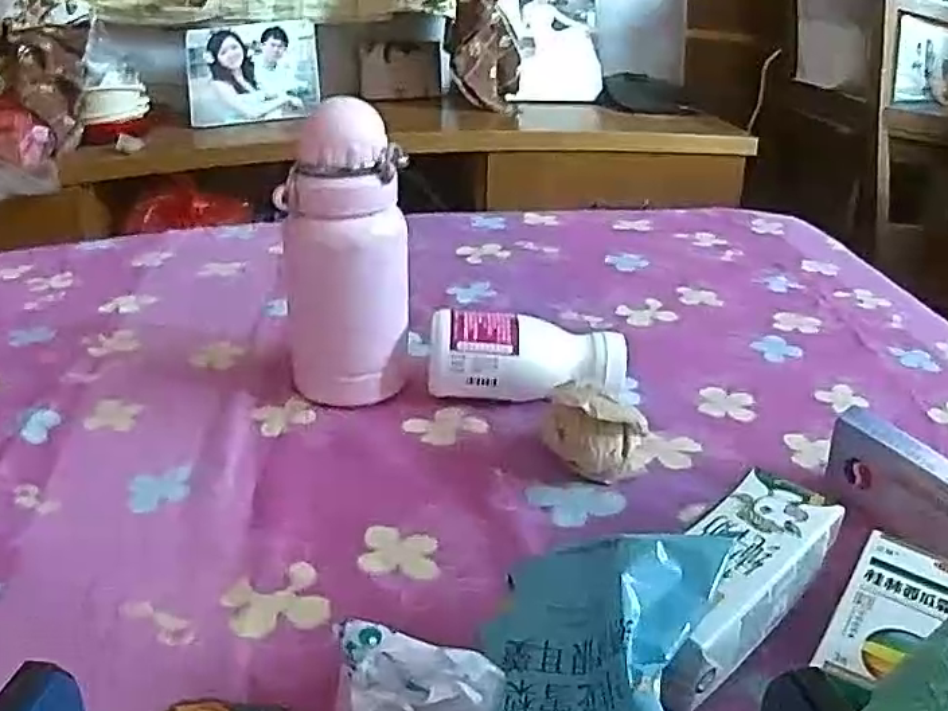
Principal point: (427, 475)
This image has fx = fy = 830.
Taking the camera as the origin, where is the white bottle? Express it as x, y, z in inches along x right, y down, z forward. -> (1.4, -2.1, 17.4)
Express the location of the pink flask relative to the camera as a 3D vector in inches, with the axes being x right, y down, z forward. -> (-1.5, -4.3, 16.5)
